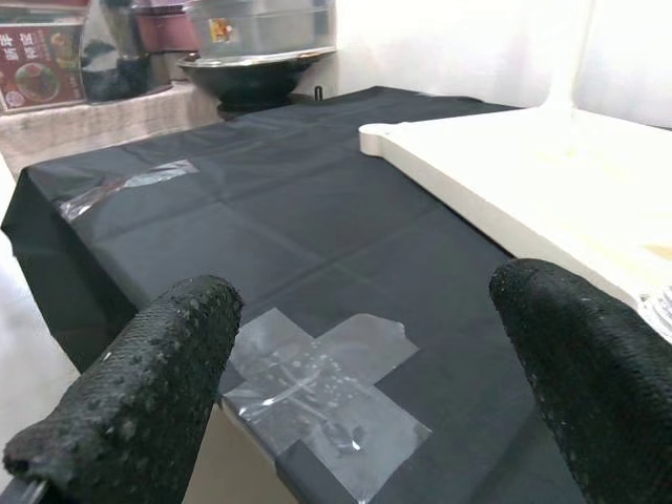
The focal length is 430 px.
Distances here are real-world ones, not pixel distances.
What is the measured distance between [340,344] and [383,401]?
0.06 metres

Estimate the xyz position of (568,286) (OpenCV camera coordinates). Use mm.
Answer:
(44, 6, 79)

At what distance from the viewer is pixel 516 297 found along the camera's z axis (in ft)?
0.29

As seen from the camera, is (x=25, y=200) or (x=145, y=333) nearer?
(x=145, y=333)

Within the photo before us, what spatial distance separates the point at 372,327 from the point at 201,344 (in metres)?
0.25

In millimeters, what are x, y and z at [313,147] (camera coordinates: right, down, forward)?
(-38, -172, 691)

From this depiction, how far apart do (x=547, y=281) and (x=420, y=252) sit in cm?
32.7

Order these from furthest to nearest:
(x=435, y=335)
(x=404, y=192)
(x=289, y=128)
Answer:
(x=289, y=128)
(x=404, y=192)
(x=435, y=335)

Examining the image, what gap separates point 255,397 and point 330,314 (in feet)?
0.30

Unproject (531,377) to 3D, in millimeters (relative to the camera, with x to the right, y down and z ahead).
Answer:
(41, 26, 87)

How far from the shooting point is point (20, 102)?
1.03 m

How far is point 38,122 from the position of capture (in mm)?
1034

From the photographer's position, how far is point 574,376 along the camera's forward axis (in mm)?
73

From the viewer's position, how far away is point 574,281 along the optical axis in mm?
81

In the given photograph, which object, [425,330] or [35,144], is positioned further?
[35,144]

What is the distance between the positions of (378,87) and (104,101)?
0.74 meters

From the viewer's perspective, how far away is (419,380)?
0.27 metres

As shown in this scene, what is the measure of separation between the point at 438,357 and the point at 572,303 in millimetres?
224

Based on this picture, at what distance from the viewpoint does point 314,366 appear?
28.6cm

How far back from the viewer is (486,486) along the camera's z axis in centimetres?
20.7

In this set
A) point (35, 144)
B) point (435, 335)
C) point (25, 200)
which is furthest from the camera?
point (35, 144)

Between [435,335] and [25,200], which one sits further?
[25,200]

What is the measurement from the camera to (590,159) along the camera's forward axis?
1.788 feet
